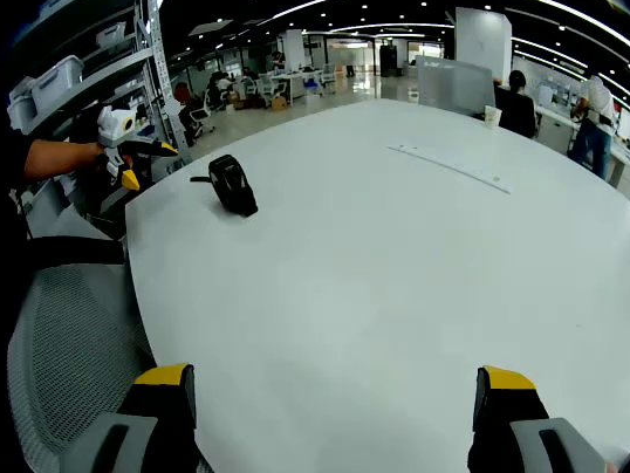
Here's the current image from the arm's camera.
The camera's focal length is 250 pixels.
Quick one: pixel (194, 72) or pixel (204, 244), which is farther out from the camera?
Between pixel (204, 244) and pixel (194, 72), the one lying at greater depth is pixel (194, 72).
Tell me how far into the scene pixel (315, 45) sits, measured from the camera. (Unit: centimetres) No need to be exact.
From where the picture was taken, pixel (315, 45) is about 485 cm away.
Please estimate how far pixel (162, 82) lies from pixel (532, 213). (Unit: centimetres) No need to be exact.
As the crow flies, pixel (162, 82) to pixel (532, 213) is 132 cm.
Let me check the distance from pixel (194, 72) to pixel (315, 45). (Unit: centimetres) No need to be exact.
In the real scene, pixel (194, 72) and pixel (315, 45) are separated by 304 cm, point to point.
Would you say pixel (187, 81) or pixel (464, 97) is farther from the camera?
Of pixel (187, 81) and pixel (464, 97), the one sitting further away is pixel (187, 81).
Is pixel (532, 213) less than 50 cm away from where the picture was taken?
Yep.
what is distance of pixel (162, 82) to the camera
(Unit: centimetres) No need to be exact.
The depth of pixel (162, 82) is 78 cm.
